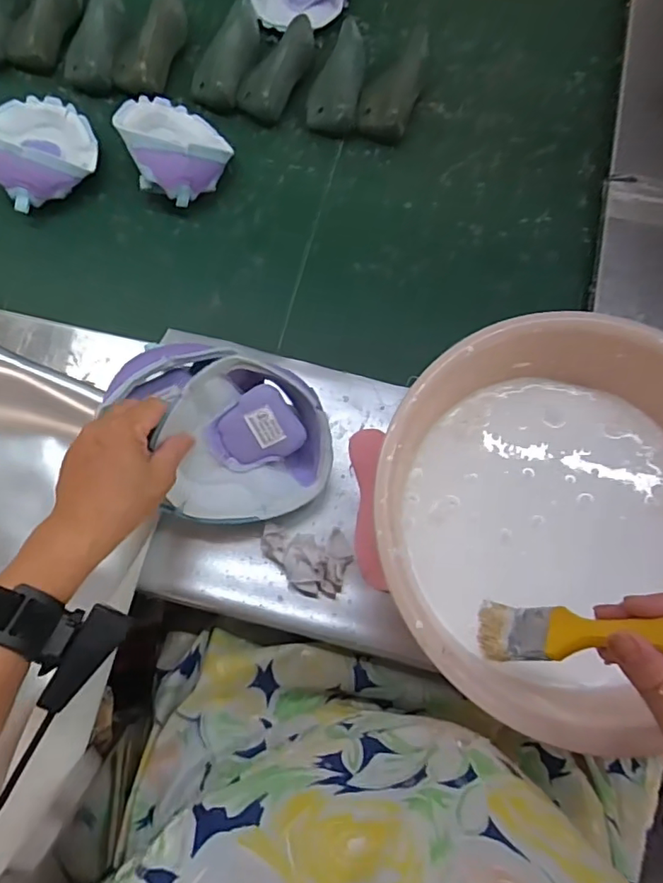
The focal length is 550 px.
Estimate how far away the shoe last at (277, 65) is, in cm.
67.7
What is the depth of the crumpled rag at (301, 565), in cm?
48.8
